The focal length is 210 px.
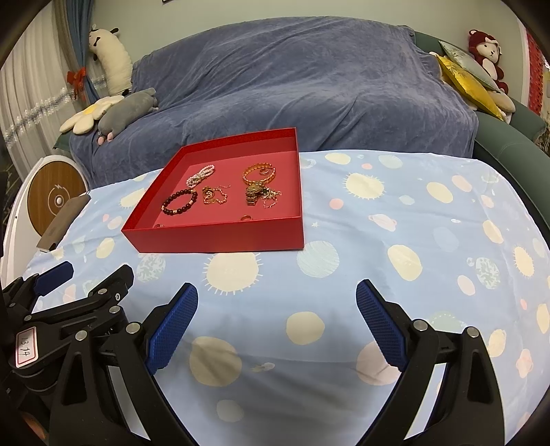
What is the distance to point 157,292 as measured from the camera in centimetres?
21.3

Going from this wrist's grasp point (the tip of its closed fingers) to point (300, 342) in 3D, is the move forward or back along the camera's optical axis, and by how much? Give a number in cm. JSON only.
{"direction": "forward", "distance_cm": 3.4}

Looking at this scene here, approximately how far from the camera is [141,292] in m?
0.214

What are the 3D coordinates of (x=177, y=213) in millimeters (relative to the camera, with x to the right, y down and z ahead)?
(-154, -15, 310)

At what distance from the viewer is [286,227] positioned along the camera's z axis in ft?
0.678

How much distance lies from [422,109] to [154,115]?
4.341ft

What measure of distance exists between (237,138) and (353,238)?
282mm

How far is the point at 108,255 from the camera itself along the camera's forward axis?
0.265 meters

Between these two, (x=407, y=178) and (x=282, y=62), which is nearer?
(x=407, y=178)

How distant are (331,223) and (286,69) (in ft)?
3.362

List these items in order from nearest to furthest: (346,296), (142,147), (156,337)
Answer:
1. (156,337)
2. (346,296)
3. (142,147)

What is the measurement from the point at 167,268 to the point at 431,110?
1043 millimetres

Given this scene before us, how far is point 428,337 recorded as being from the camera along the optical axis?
0.057 metres

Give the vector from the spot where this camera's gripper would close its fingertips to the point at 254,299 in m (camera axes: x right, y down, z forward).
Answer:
(-0.021, 0.040, 0.070)

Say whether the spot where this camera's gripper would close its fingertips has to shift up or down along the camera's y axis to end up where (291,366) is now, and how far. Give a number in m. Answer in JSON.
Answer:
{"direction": "down", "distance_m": 0.084}

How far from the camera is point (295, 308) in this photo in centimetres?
18.8

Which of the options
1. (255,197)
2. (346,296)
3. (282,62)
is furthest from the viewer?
(282,62)

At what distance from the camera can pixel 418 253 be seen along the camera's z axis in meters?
0.204

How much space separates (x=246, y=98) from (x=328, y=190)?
0.712 m

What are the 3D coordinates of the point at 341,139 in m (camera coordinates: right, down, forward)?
(0.249, -0.317, 0.729)

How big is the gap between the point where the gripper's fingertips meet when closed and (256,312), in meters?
0.080

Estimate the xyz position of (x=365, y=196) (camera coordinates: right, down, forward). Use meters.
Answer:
(0.130, -0.038, 0.283)

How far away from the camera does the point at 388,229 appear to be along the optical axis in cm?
23.4

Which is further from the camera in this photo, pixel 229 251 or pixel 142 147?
pixel 142 147

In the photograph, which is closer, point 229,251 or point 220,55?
point 229,251

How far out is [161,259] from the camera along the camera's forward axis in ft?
0.816

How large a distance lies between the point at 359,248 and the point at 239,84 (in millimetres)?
1085
